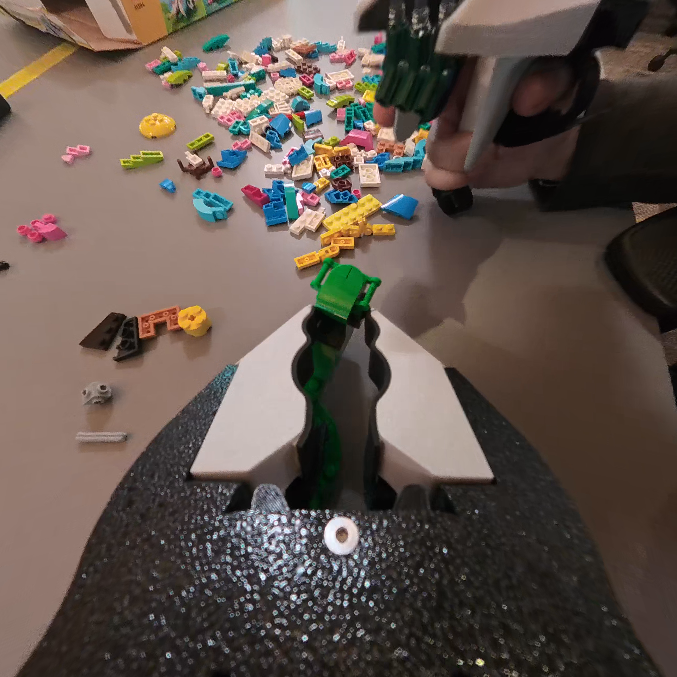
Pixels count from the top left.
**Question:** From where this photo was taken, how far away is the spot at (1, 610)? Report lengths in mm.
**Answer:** The camera is 118 millimeters from the spot at (1, 610).

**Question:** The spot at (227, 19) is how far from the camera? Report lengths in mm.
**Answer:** It's about 362 millimeters away.

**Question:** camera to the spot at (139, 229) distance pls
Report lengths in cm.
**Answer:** 21.0 centimeters, roughly.

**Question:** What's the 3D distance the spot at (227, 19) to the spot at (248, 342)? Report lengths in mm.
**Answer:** Roughly 458 millimeters.

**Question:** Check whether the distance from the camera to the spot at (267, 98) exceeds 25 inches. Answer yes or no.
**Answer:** no

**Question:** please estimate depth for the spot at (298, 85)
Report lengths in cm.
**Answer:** The spot at (298, 85) sits about 28.9 centimeters away.

